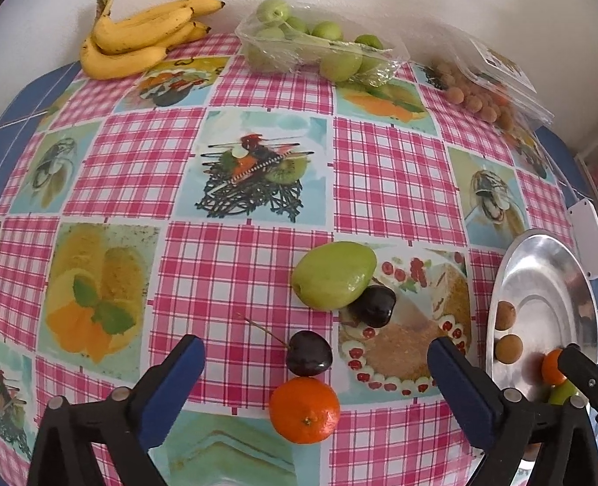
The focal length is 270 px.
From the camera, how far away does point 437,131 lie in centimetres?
25.7

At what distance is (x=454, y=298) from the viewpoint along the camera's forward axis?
188 mm

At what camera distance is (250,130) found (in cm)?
22.8

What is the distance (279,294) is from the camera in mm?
177

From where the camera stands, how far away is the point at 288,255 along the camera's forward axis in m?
0.188

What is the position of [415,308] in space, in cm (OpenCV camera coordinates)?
(8.6, 4.8, 18.2)

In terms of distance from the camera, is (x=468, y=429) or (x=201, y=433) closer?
(x=468, y=429)

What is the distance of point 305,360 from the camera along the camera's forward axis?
5.66 inches

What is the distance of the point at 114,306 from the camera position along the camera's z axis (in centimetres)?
15.9

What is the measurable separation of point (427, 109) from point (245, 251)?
0.899 feet

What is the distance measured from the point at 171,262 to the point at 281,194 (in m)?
0.097

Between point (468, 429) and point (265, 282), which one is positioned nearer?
point (468, 429)

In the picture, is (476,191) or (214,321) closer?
(214,321)

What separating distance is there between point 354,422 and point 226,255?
0.144 metres

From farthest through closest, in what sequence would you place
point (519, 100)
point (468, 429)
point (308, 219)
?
point (519, 100), point (308, 219), point (468, 429)

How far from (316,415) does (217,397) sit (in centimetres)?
6.8

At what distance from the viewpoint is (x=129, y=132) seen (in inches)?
8.58

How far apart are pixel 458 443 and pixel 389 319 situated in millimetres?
125

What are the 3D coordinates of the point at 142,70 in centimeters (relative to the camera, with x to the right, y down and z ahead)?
(-20.9, -22.9, 25.6)

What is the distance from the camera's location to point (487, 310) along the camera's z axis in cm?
18.6

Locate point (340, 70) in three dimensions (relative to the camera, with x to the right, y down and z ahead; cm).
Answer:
(4.2, -18.8, 24.8)

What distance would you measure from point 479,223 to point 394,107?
157 mm

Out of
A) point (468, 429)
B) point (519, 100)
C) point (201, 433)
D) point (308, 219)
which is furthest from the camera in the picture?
point (519, 100)
